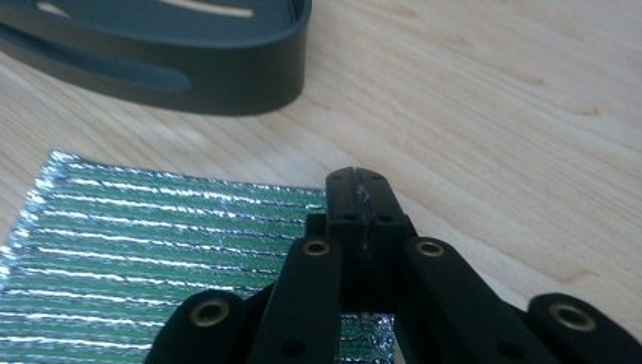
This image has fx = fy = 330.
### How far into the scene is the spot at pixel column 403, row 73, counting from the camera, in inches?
7.0 in.

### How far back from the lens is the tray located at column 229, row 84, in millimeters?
136 mm.

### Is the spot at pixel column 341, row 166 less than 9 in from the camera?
Yes.

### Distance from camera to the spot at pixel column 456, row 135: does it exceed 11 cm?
Yes.

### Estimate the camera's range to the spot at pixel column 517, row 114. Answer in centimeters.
17.4 cm.

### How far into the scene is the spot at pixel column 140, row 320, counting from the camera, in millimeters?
111 mm.

